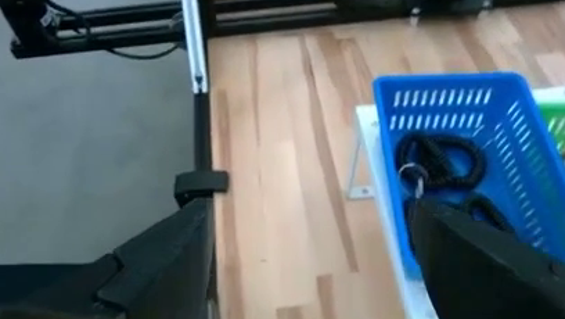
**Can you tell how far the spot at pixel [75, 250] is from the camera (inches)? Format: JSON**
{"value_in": 55.8}

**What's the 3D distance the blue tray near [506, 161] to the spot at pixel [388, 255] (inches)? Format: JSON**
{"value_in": 6.6}

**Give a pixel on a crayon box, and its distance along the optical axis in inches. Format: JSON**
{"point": null, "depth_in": null}

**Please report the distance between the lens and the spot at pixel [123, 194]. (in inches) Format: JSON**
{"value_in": 60.0}

